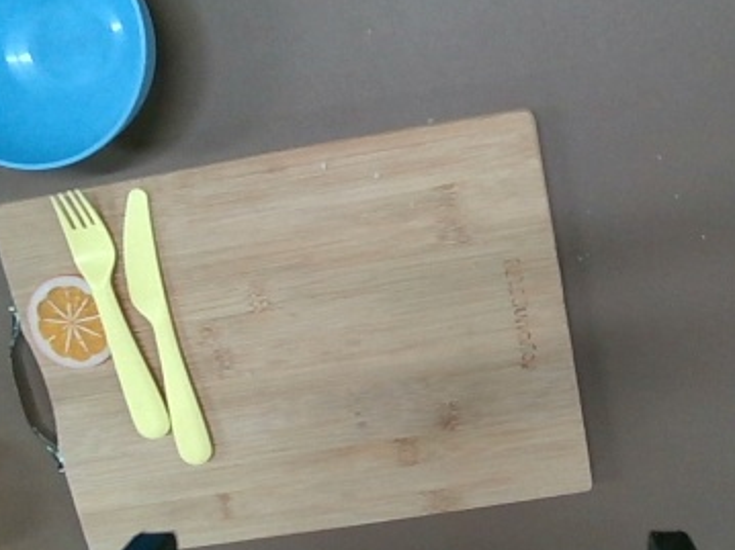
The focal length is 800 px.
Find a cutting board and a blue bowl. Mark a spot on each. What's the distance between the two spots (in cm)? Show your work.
Cutting board: pixel (365, 291), depth ≈ 46.9 cm
Blue bowl: pixel (19, 25), depth ≈ 44.3 cm
Offset in the image plane ≈ 24.4 cm
Depth offset = 46.9 - 44.3 = 2.6 cm
Total distance = √(offset in the image plane² + depth offset²) = √(24.4² + 2.6²) = 24.5 cm
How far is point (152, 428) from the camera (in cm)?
48.7
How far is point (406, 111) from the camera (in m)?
0.463
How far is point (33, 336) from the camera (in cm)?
48.0
